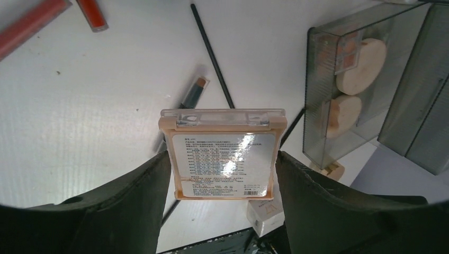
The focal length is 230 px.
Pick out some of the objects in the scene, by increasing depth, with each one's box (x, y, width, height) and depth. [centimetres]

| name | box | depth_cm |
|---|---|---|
| clear plastic box | [159, 109, 128, 90] | 13.4 |
| thin black stick | [191, 4, 44, 104] | 28.1 |
| clear plastic box | [303, 3, 127, 165] | 33.7 |
| beige makeup sponge | [336, 38, 51, 57] | 34.7 |
| beige makeup sponge | [326, 95, 36, 44] | 40.0 |

